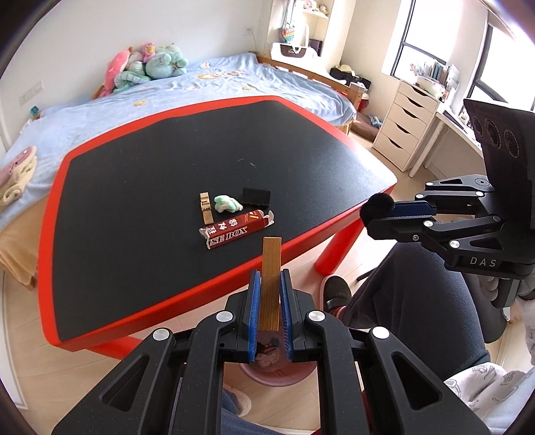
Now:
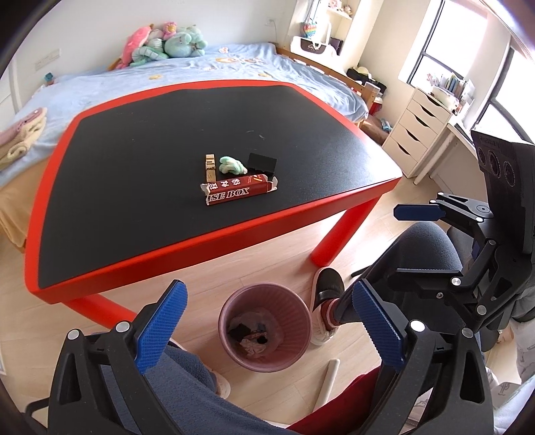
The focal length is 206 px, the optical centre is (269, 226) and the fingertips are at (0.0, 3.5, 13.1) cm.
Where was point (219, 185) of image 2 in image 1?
[217, 228]
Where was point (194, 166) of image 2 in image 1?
[189, 206]
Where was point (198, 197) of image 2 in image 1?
[198, 241]
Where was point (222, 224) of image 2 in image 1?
[226, 267]
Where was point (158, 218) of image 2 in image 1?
[163, 267]
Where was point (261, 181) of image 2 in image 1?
[258, 218]
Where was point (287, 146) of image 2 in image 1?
[279, 171]
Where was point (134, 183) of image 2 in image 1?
[134, 230]
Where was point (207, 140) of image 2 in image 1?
[199, 174]
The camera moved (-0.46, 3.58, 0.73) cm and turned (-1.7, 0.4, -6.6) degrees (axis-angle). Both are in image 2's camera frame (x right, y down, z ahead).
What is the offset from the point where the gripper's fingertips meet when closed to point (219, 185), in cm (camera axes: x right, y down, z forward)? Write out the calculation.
Match in image 1: (217, 228)
Lens distortion: small
Without the rotation = (217, 228) rotated by (1.7, -0.4, 6.6) degrees = (216, 216)
Shift in y = 216 - 185 = 31 px
Pixels from centre = 216 - 226 = -10 px
Depth = (focal length * move down - pixels from centre * move ahead) / shift = (206 * 3.58 - (-10) * 0.73) / 31 = (737.48 - (-7.3)) / 31 = 744.78 / 31 = 24.0 cm
Right of the camera ~ -6.1 cm
Down from the camera ~ -4.9 cm
Offset = (right, down, depth) - fingertips = (-6.1, -4.9, 24.0) - (0.0, 3.5, 13.1) = (-6.1, -8.4, 10.9) cm
Is that point where the fingertips would close? no
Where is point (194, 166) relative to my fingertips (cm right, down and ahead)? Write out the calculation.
Match in image 1: (189, 206)
Lens distortion: too large to triangulate
Depth ~ 26.3 cm
Right of the camera ~ -10.4 cm
Down from the camera ~ -8.3 cm
Offset = (right, down, depth) - fingertips = (-10.4, -8.3, 26.3) - (0.0, 3.5, 13.1) = (-10.4, -11.8, 13.2) cm
Is that point where the fingertips would close? no
